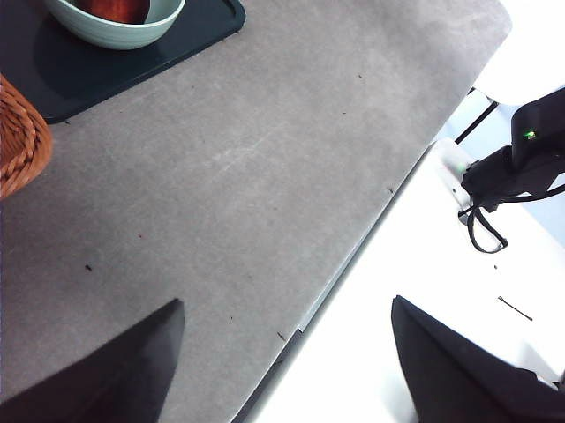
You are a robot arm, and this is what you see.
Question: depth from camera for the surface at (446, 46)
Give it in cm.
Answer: 65.0

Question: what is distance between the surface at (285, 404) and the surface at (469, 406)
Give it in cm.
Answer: 26.9

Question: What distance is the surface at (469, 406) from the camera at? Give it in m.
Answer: 0.078

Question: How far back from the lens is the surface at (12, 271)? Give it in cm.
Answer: 26.9

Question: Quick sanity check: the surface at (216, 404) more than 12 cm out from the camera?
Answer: Yes

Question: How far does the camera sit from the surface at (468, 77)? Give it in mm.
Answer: 645

